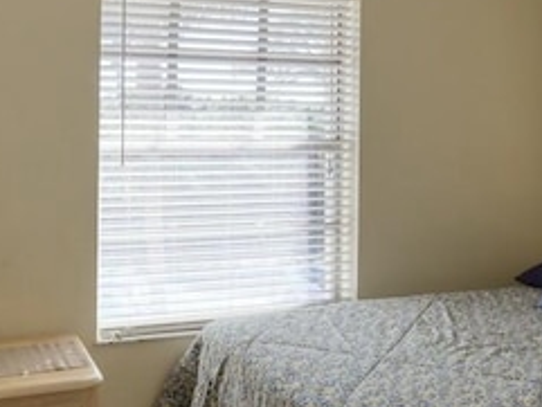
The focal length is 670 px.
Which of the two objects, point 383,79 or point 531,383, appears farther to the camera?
point 383,79

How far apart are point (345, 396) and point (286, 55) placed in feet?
5.56

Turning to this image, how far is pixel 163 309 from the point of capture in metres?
3.09

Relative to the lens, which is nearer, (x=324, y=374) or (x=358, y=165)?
(x=324, y=374)

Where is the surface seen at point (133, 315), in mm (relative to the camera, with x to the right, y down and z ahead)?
(-622, 492, 3031)

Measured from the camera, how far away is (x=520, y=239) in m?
3.87

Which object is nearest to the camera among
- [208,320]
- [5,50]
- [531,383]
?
[531,383]

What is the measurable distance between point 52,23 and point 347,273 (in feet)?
6.10

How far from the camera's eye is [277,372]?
7.57 feet

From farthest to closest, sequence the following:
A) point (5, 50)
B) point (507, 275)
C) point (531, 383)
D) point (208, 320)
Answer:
point (507, 275) → point (208, 320) → point (5, 50) → point (531, 383)

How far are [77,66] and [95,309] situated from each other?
1.05 m

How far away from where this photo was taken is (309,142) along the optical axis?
10.8ft

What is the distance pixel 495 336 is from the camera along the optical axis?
8.83ft

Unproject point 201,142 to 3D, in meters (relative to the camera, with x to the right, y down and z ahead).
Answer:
(-0.33, -0.28, 3.06)

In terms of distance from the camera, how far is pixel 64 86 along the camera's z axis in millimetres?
2755

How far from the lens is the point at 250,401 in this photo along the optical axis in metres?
2.37

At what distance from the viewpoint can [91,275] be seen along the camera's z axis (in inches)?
114

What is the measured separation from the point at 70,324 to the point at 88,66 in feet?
3.64

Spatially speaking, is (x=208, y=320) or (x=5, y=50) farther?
(x=208, y=320)

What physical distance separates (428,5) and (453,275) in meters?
1.41

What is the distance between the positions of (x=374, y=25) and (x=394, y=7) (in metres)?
0.16

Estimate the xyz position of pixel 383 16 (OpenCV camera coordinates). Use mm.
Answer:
(556, -946, 3365)

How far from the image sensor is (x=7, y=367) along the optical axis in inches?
94.9
